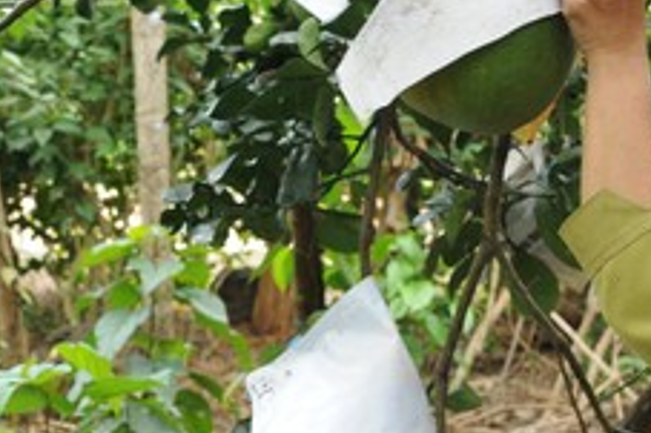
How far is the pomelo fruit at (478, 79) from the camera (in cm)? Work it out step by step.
Endpoints: (411, 113), (572, 35)
Actual span ≈ 13.2 cm
Apparent span = sqrt((572 - 411)^2 + (113 - 35)^2) = 179 px
Focal length ≈ 1390 px
Distance = focal length * actual span / apparent span = 1390 * 13.2 / 179 = 102.5 cm
